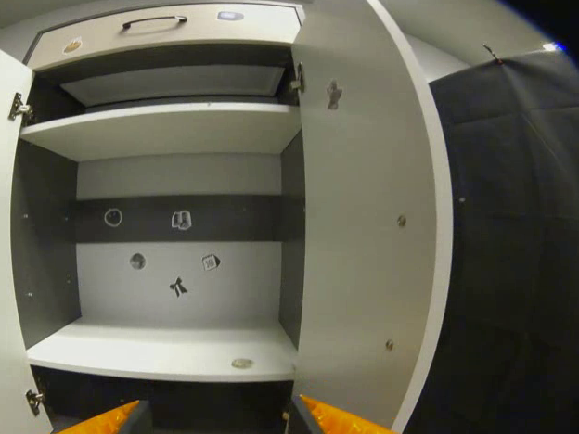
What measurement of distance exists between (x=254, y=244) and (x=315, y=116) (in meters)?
0.405

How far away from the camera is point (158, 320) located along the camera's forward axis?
612 mm

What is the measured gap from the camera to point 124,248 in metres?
0.614

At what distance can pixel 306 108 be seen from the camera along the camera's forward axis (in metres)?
0.406

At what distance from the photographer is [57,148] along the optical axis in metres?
0.457

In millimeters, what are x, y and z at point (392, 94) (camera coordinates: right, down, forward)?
(84, -110, 204)

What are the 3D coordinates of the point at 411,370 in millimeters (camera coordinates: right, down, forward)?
(89, 107, 162)

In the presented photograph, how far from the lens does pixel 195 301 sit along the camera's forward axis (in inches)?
25.37

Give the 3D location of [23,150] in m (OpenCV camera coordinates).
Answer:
(-0.445, -0.167, 0.357)

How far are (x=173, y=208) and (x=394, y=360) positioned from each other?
0.602 meters

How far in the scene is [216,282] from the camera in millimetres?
661

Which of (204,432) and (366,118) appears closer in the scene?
(366,118)

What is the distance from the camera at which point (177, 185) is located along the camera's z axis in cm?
66.4

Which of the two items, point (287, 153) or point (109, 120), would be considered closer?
point (109, 120)

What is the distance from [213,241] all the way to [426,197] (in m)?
0.562

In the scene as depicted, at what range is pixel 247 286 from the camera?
67.7cm

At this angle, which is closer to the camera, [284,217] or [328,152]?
[328,152]

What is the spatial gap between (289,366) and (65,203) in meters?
0.612

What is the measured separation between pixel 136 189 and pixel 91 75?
0.334 metres

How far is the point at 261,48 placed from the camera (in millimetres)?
454

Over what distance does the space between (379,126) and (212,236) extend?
0.526 meters

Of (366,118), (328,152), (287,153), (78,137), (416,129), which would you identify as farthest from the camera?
(287,153)

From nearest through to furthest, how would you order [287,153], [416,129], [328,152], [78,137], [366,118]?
[416,129] < [366,118] < [328,152] < [78,137] < [287,153]
